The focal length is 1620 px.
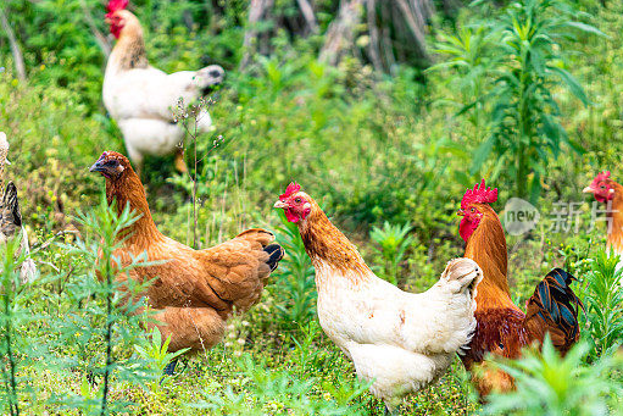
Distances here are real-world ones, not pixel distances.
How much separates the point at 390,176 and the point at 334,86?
3.13 m

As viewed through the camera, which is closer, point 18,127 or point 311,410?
point 311,410

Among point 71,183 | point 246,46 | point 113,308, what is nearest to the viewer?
point 113,308

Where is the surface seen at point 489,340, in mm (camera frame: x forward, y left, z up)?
(6943, -762, -569)

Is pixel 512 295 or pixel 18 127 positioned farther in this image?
pixel 18 127

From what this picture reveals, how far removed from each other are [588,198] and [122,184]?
3726mm

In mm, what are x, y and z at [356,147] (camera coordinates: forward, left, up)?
(12494, -348, 470)

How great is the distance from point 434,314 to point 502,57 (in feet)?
10.4

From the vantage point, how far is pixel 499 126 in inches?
377

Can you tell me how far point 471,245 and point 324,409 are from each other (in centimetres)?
161

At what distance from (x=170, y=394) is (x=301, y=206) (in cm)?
103

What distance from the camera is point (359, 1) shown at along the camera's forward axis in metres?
14.3

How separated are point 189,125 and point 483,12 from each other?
537cm

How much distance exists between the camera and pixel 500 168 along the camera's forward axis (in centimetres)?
971

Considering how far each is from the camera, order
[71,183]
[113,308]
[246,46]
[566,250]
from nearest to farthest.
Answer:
[113,308], [566,250], [71,183], [246,46]

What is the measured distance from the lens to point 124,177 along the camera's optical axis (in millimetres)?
7874

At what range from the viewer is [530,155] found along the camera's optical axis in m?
9.88

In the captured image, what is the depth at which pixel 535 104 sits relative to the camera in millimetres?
9344

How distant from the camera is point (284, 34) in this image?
14490 millimetres

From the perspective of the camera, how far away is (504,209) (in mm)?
10215

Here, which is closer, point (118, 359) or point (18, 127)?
point (118, 359)

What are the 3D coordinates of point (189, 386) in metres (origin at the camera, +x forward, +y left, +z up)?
(7.46, 0.56, -0.82)

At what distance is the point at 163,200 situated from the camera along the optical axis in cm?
1127
